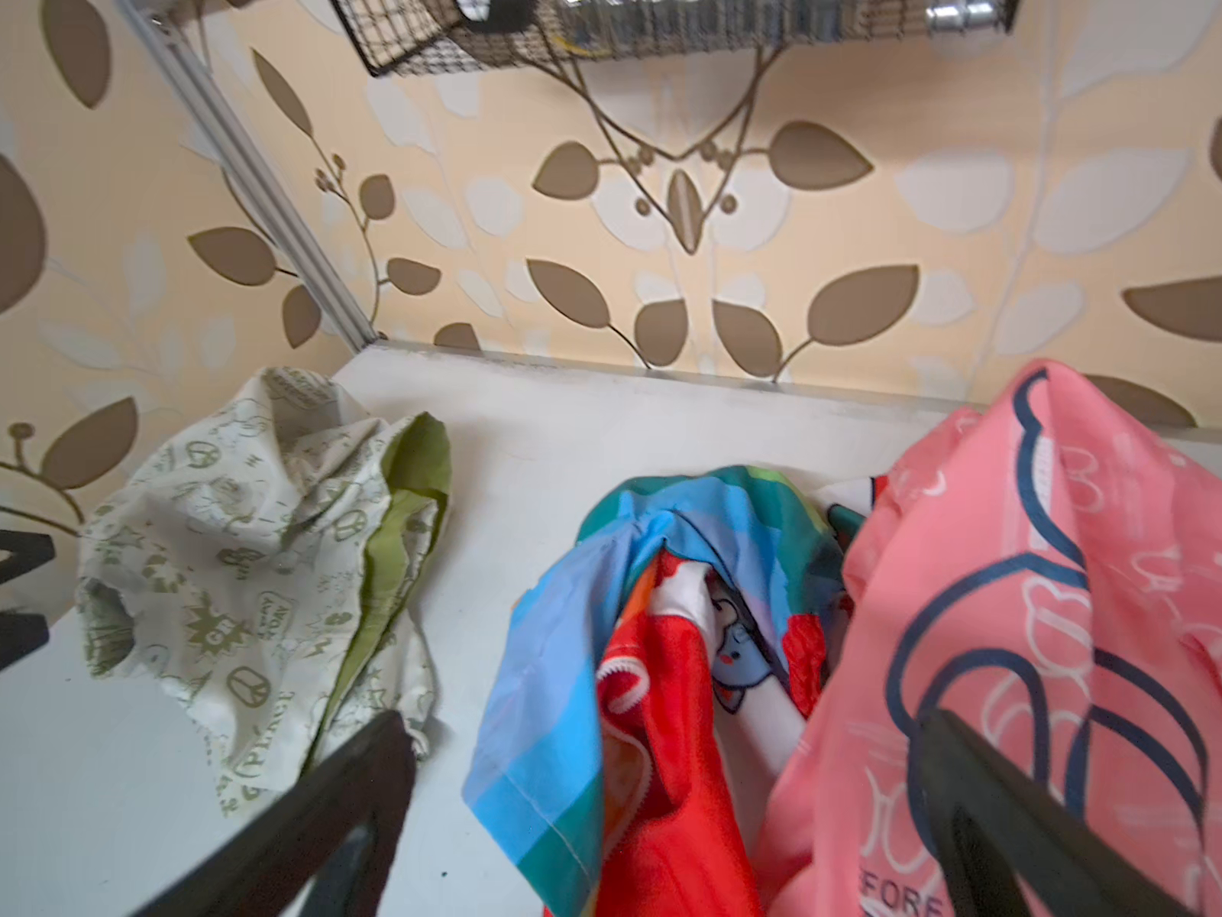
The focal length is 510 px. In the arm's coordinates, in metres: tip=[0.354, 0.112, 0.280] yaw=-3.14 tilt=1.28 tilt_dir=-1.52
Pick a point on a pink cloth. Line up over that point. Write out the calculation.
Pink cloth: pixel (1114, 616)
Where the gripper would land: (725, 897)
Error right in the image ≈ 0.165 m
Error up in the image ≈ 0.069 m
Image right, in the arm's axes = (cos(yaw), sin(yaw)) = (cos(-3.14), sin(-3.14)) = (-1.000, -0.002)
Image up, in the arm's axes = (-sin(yaw), cos(yaw)) = (0.002, -1.000)
Move = error right * image right + error up * image up = 0.165 * (-1.000, -0.002) + 0.069 * (0.002, -1.000) = (-0.165, -0.069) m
Goal = tip + move = (0.354, 0.112) + (-0.165, -0.069) = (0.189, 0.043) m
Distance to move = sqrt((-0.165)^2 + (-0.069)^2) = 0.179 m
Already lined up (within 0.02 m)? 0.179 >= 0.02, so no
